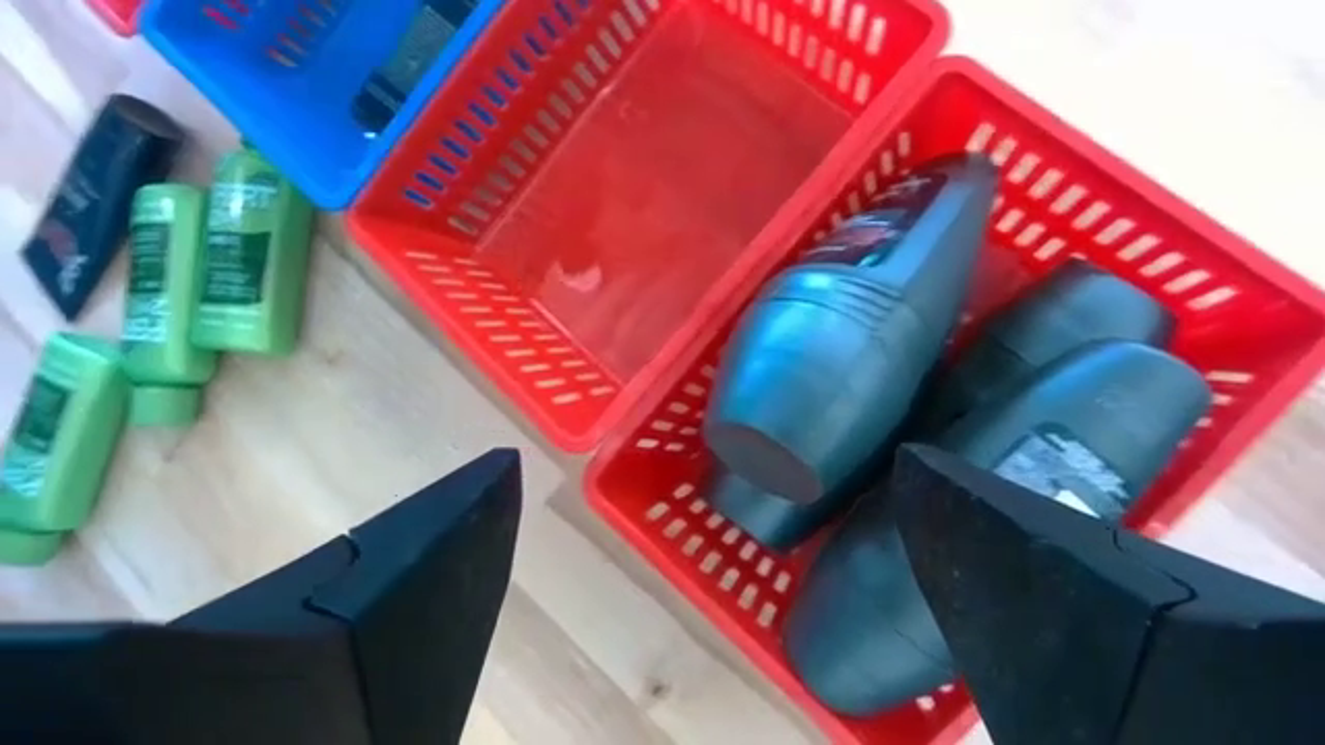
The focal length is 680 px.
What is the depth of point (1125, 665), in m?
0.06
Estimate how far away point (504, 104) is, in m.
0.23
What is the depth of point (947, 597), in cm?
9.2
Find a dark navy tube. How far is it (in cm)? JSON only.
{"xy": [94, 174], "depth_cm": 28.2}
